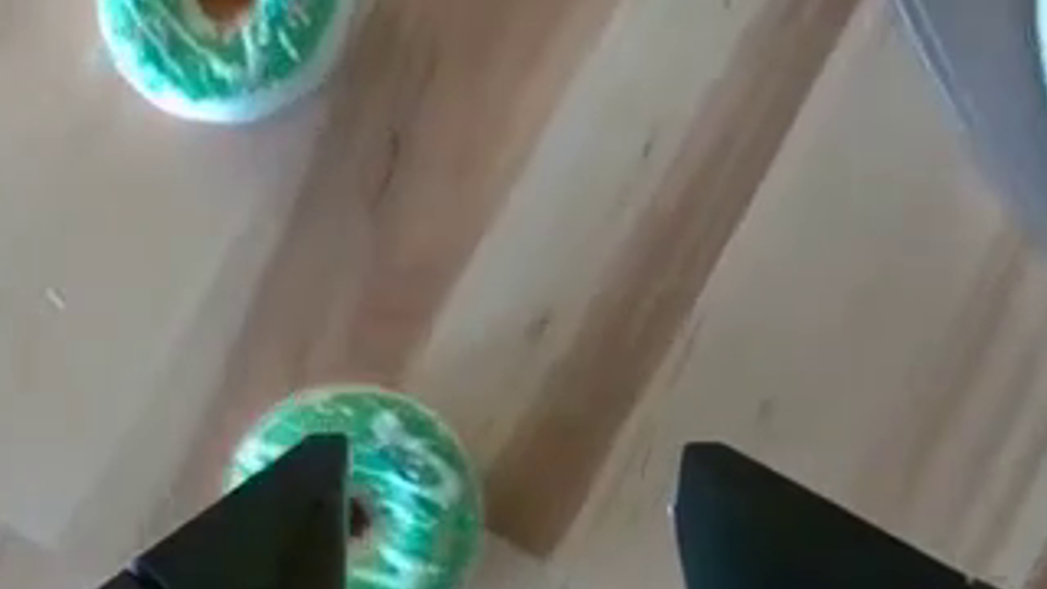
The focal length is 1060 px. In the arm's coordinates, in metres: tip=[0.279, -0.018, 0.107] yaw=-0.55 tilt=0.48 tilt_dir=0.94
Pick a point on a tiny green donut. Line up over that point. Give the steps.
Tiny green donut: at (384, 505)
Going straight down, the gripper lands at: (471, 477)
Gap right in the picture ≈ -0.017 m
Gap up in the picture ≈ -0.005 m
Picture right, in the arm's axes = (cos(yaw), sin(yaw)) = (cos(-0.55), sin(-0.55)) = (0.853, -0.523)
Picture up, in the arm's axes = (-sin(yaw), cos(yaw)) = (0.523, 0.853)
Move = gap right × picture right + gap up × picture up = -0.017 × (0.853, -0.523) + (-0.005) × (0.523, 0.853) = (-0.017, 0.005) m
Goal = tip + move = (0.279, -0.018) + (-0.017, 0.005) = (0.262, -0.013) m
Length of the move = √((-0.017)² + 0.005²) = 0.018 m
Already lined up (within 0.02 m)? 0.018 < 0.02, so yes
